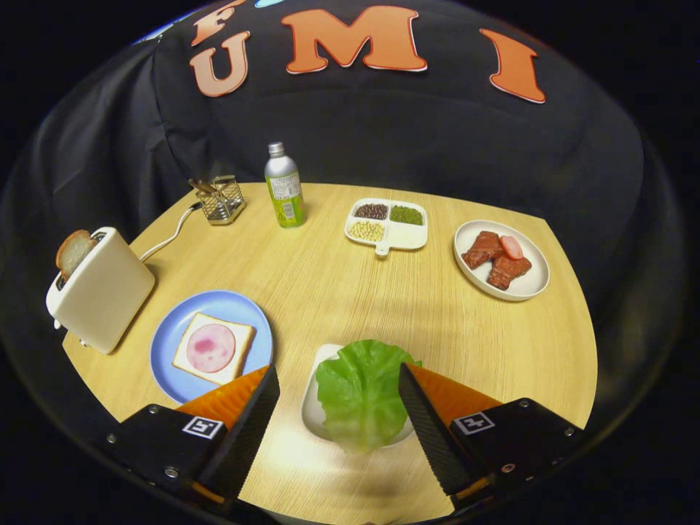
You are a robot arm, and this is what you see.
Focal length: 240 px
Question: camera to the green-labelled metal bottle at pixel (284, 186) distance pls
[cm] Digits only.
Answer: 40.7

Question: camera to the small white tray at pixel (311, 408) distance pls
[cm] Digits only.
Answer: 22.4

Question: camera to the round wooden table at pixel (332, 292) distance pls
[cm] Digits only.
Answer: 36.5

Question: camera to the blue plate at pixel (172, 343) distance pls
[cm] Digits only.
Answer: 27.2

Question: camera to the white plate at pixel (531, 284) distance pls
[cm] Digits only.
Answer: 33.1

